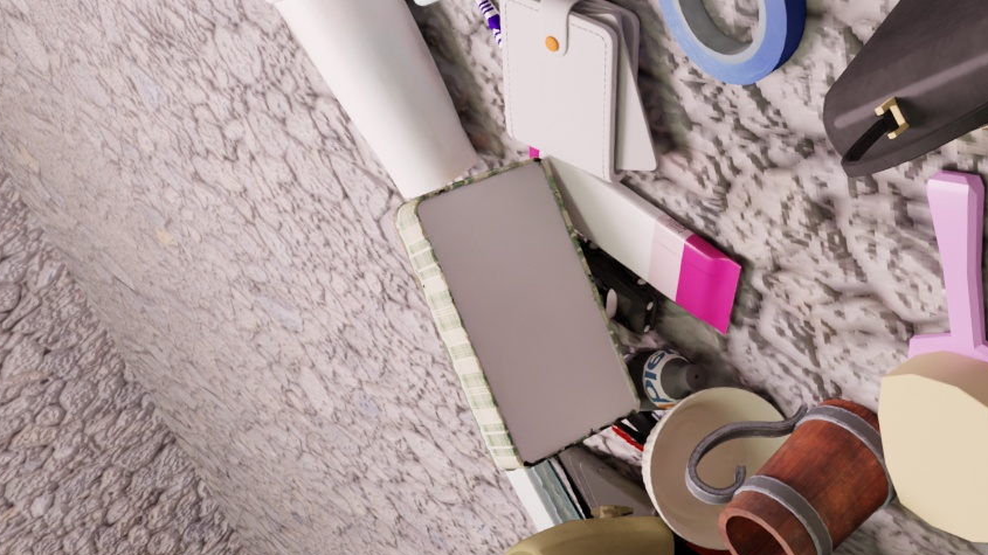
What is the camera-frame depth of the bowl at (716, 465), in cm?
78.6
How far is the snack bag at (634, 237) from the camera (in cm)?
75.8
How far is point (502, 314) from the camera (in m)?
0.742
